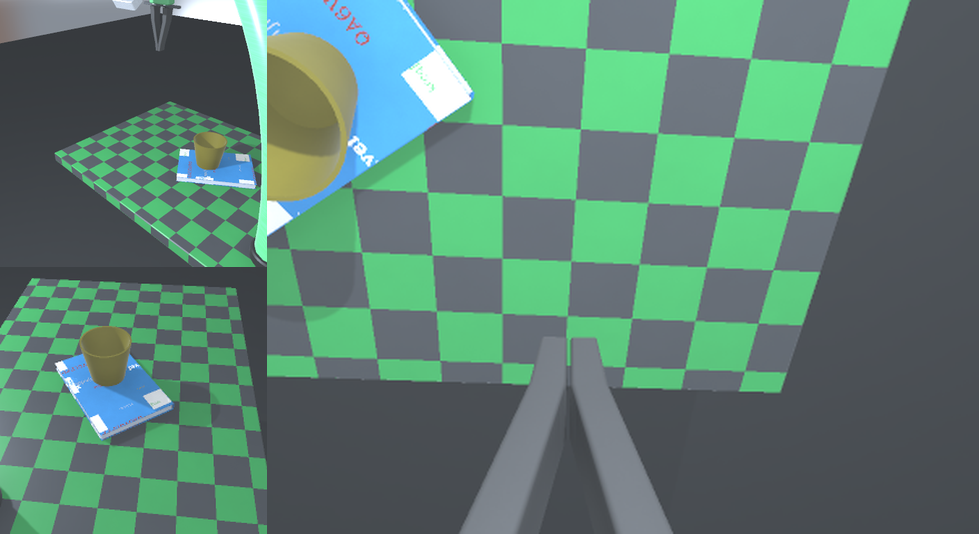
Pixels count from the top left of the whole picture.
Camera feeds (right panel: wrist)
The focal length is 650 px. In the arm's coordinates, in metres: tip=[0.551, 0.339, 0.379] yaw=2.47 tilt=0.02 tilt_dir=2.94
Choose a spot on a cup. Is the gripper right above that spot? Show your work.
Cup: pixel (269, 113)
Going straight down, the gripper lands at: (563, 44)
Gap right in the picture ≈ -0.184 m
Gap up in the picture ≈ -0.037 m
Picture right, in the arm's axes = (cos(yaw), sin(yaw)) = (cos(2.47), sin(2.47)) = (-0.783, 0.622)
Picture up, in the arm's axes = (-sin(yaw), cos(yaw)) = (-0.622, -0.783)
Move = gap right * picture right + gap up * picture up = -0.184 * (-0.783, 0.622) + (-0.037) * (-0.622, -0.783) = (0.167, -0.085) m
Goal = tip + move = (0.551, 0.339) + (0.167, -0.085) = (0.718, 0.254) m
Distance to move = sqrt(0.167^2 + (-0.085)^2) = 0.187 m
Lined up (within 0.02 m)? 0.187 >= 0.02, so no
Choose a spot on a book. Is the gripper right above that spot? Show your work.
Book: pixel (369, 41)
Going straight down, the gripper lands at: (563, 44)
Gap right in the picture ≈ -0.117 m
Gap up in the picture ≈ 0.004 m
Picture right, in the arm's axes = (cos(yaw), sin(yaw)) = (cos(2.47), sin(2.47)) = (-0.783, 0.622)
Picture up, in the arm's axes = (-sin(yaw), cos(yaw)) = (-0.622, -0.783)
Move = gap right * picture right + gap up * picture up = -0.117 * (-0.783, 0.622) + 0.004 * (-0.622, -0.783) = (0.089, -0.076) m
Goal = tip + move = (0.551, 0.339) + (0.089, -0.076) = (0.640, 0.263) m
Distance to move = sqrt(0.089^2 + (-0.076)^2) = 0.117 m
Lined up (within 0.02 m)? 0.117 >= 0.02, so no
